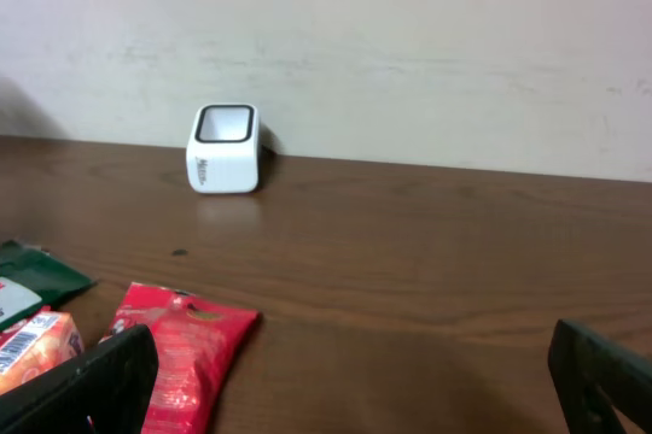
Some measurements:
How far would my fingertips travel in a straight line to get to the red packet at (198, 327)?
20.8 cm.
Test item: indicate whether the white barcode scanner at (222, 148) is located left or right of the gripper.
Left.
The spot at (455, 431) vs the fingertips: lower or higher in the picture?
Lower.
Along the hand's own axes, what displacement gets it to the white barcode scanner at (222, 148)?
Left: 15.4 cm, down: 5.3 cm, forward: 39.6 cm.
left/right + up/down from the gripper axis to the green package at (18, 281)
Left: 28.3 cm, down: 11.8 cm.
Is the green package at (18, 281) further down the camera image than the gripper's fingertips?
No.
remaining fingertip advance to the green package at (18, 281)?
20.5 cm.
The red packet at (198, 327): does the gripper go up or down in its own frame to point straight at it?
Down.
